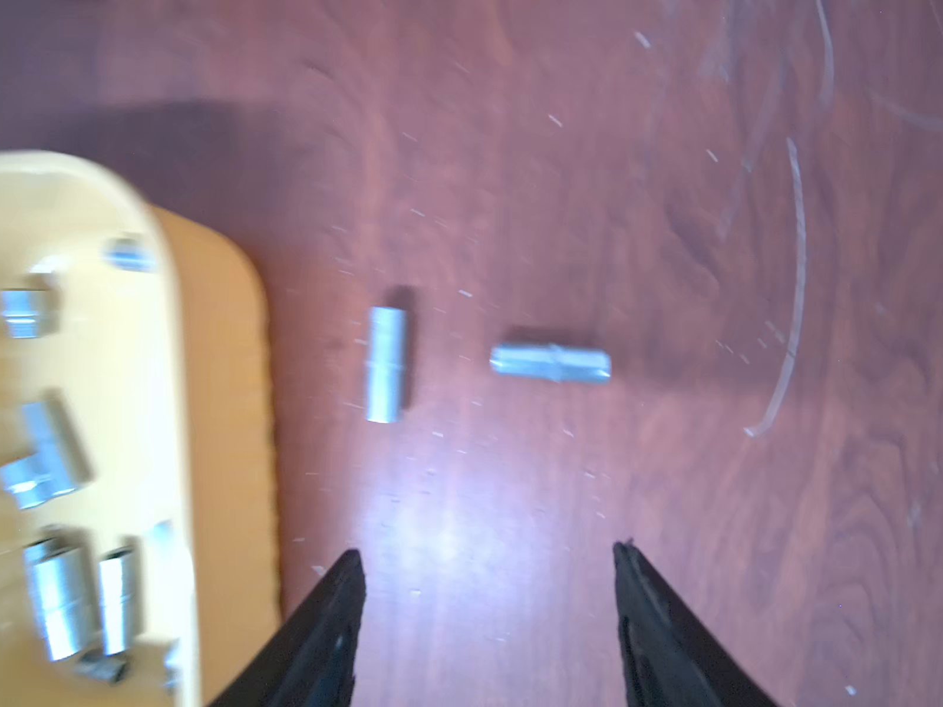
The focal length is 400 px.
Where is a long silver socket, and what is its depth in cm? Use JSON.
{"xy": [388, 320], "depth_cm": 17.3}
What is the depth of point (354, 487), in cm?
19.3
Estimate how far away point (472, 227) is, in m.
0.181
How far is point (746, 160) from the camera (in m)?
0.165
